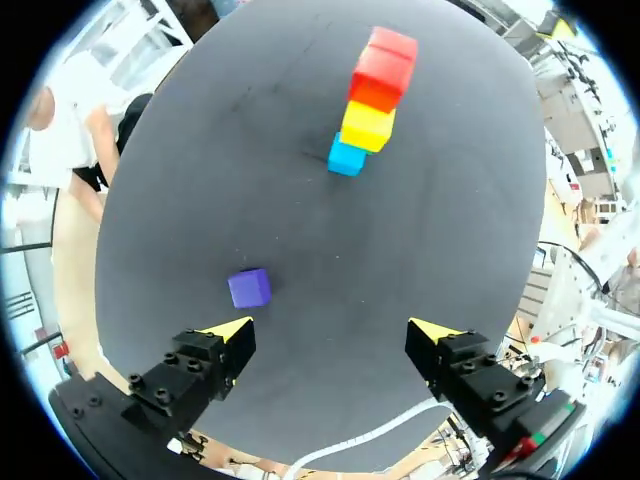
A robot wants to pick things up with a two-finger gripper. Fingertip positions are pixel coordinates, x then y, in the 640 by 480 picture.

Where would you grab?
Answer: [[246, 254], [262, 314]]

